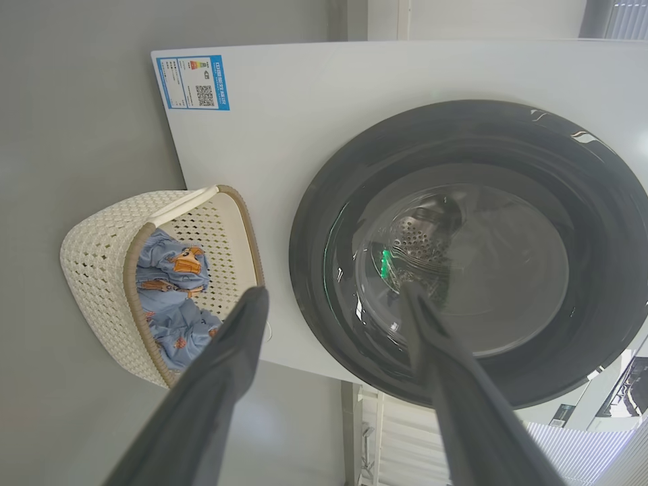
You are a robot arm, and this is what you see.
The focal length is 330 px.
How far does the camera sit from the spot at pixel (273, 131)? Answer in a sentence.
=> The estimated depth of the spot at pixel (273, 131) from the camera is 16.8 inches.
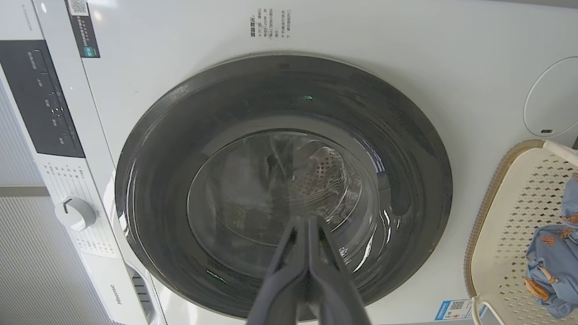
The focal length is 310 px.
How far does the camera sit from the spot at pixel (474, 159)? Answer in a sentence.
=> The estimated depth of the spot at pixel (474, 159) from the camera is 16.4 inches.
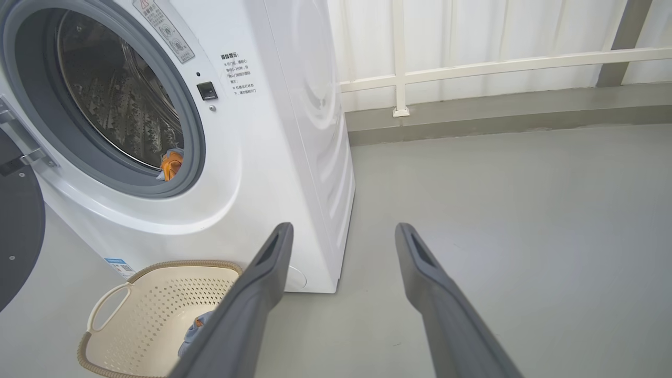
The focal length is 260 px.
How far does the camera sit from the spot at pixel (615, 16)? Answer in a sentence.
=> The estimated depth of the spot at pixel (615, 16) from the camera is 32.2 inches.
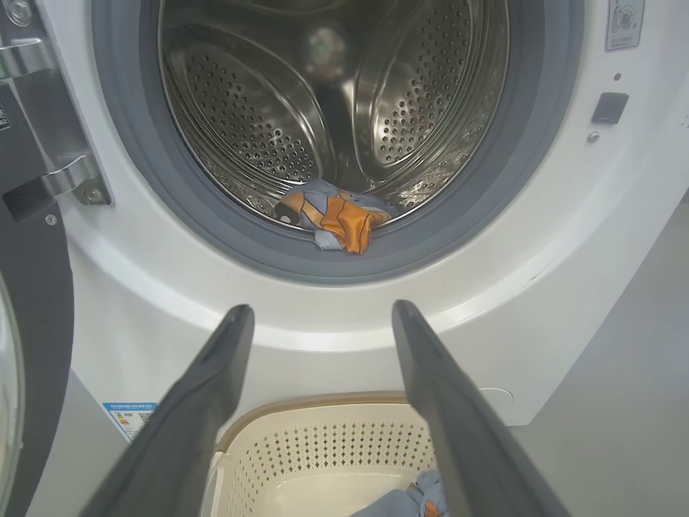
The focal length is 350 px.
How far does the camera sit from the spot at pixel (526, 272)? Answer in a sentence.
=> The estimated depth of the spot at pixel (526, 272) from the camera is 12.9 inches.
